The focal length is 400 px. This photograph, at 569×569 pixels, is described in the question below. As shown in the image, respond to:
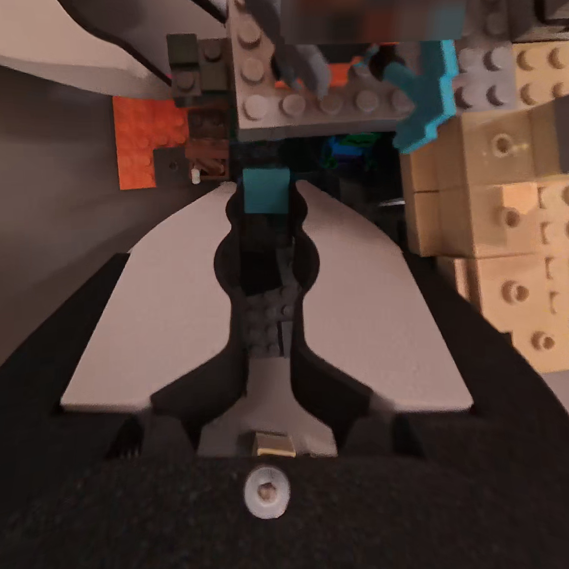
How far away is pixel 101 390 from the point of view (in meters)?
0.07

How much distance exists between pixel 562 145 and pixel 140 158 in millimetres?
147

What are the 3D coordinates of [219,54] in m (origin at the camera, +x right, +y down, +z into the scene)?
(-0.017, -0.062, 0.096)

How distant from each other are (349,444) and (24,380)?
54 mm

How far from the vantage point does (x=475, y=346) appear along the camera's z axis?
7.7cm

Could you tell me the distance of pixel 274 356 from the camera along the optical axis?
0.19m

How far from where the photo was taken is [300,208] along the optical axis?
0.12 m

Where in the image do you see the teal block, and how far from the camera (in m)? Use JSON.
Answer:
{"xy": [265, 190], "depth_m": 0.121}

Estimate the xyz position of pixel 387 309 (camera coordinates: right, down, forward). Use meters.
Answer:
(0.021, 0.004, 0.083)

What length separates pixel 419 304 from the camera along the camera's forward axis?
0.277 ft

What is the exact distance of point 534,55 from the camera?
0.260 ft

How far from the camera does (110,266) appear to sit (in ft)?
0.30

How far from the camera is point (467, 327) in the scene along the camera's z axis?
0.265ft

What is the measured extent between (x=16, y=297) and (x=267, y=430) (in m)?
0.12
